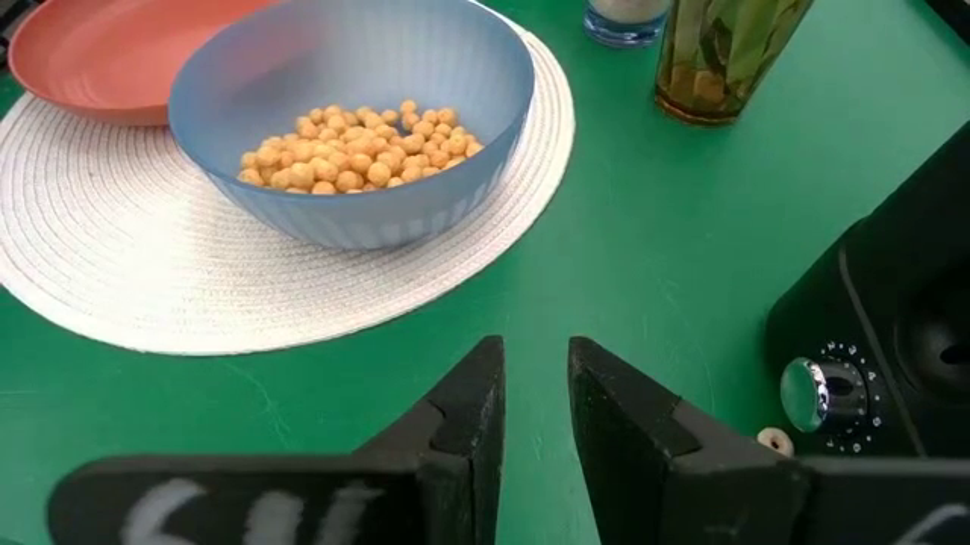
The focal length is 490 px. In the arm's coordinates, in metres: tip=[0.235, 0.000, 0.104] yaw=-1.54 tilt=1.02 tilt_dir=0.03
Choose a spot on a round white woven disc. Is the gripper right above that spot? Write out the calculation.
Round white woven disc: pixel (143, 264)
Spot straight below the gripper: (514, 487)
Offset right in the picture ~ -0.192 m
Offset up in the picture ~ 0.109 m
Picture right, in the arm's axes = (cos(yaw), sin(yaw)) = (cos(-1.54), sin(-1.54)) = (0.031, -1.000)
Picture up, in the arm's axes = (-sin(yaw), cos(yaw)) = (1.000, 0.031)
Move = offset right * picture right + offset up * picture up = -0.192 * (0.031, -1.000) + 0.109 * (1.000, 0.031) = (0.103, 0.195) m
New position = tip + move = (0.235, 0.000) + (0.103, 0.195) = (0.338, 0.195) m
Length of the move = sqrt(0.103**2 + 0.195**2) = 0.221 m
Lined up (within 0.02 m)? 0.221 >= 0.02, so no
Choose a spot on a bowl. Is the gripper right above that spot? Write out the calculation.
Bowl: pixel (352, 53)
Spot straight below the gripper: (514, 487)
Offset right in the picture ~ -0.094 m
Offset up in the picture ~ 0.240 m
Picture right, in the arm's axes = (cos(yaw), sin(yaw)) = (cos(-1.54), sin(-1.54)) = (0.031, -1.000)
Picture up, in the arm's axes = (-sin(yaw), cos(yaw)) = (1.000, 0.031)
Move = offset right * picture right + offset up * picture up = -0.094 * (0.031, -1.000) + 0.240 * (1.000, 0.031) = (0.237, 0.101) m
New position = tip + move = (0.235, 0.000) + (0.237, 0.101) = (0.472, 0.101) m
Length of the move = sqrt(0.237**2 + 0.101**2) = 0.258 m
Lined up (within 0.02 m)? 0.258 >= 0.02, so no
